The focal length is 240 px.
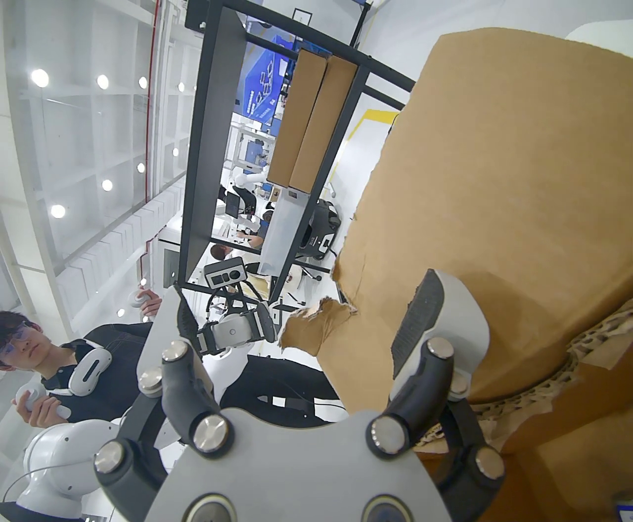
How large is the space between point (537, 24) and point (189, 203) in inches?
57.52

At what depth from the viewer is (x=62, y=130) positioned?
9.817 ft

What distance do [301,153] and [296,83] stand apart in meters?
0.147

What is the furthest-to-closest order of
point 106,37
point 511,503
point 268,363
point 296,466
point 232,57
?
point 106,37
point 268,363
point 232,57
point 511,503
point 296,466

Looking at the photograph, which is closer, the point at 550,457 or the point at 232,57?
the point at 550,457

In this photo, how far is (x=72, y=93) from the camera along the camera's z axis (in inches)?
116.52

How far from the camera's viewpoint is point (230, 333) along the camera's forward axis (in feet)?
1.158

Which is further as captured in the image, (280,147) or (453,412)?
(280,147)

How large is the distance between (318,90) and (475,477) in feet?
2.040

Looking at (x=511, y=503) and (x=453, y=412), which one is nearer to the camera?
(x=453, y=412)

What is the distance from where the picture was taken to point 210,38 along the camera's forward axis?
1.494 ft

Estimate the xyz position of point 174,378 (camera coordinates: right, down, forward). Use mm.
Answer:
(-41, 36, 68)

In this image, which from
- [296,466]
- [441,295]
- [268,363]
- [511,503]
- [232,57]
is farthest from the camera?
[268,363]

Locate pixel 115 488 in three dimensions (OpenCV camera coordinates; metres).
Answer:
(-0.050, 0.058, 0.053)

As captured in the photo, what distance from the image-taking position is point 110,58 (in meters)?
3.368

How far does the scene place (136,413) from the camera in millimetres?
70

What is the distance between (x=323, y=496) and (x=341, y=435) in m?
0.012

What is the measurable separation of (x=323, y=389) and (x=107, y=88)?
17.313ft

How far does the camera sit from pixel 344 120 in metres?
0.536

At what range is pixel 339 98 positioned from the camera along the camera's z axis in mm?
518

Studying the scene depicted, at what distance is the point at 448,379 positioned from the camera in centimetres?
6.5

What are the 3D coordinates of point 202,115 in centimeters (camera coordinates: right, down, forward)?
(-25.6, -31.4, 52.7)
